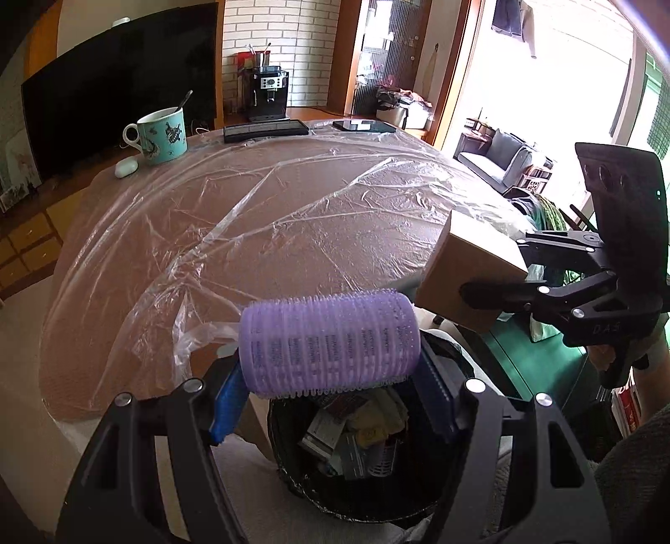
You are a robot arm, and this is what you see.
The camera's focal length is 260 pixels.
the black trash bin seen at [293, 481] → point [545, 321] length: 232 mm.
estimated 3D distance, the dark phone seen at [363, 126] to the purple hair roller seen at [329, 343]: 547 mm.
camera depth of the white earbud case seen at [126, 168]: 295 mm.
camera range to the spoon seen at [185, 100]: 287 mm.
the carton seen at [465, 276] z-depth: 138 mm.
